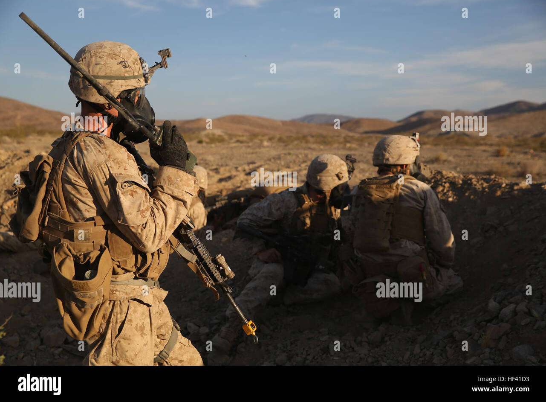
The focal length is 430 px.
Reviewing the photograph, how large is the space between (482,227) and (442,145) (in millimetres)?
21160

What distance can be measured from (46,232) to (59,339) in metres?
2.76

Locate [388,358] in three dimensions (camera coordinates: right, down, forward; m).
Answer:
(1.05, 1.43, 3.93)

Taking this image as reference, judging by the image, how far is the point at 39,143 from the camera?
22.3 m

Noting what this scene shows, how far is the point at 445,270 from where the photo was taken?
14.7 ft

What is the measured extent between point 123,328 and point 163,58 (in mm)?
1650

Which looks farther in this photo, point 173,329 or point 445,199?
point 445,199

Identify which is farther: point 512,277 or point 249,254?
point 249,254

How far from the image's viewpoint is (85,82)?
240 centimetres

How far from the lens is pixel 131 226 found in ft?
7.18

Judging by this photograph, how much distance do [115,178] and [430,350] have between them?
305cm

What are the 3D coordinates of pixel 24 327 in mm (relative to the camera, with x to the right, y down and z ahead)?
(-2763, 1410, 4794)

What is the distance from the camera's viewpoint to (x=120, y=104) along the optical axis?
2357 millimetres

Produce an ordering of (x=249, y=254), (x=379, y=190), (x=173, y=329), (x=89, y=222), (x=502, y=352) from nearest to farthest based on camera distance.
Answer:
(x=89, y=222), (x=173, y=329), (x=502, y=352), (x=379, y=190), (x=249, y=254)

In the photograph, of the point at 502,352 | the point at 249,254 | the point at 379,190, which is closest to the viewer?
the point at 502,352

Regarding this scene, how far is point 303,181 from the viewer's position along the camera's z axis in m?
10.2

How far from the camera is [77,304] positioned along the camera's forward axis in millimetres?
2314

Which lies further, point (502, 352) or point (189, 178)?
point (502, 352)

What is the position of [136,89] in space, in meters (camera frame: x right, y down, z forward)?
(-0.81, -0.66, 2.56)

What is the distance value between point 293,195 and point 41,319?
3254 mm

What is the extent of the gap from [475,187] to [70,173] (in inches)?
234

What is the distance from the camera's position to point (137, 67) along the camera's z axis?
2.53m

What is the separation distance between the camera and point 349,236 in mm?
4961
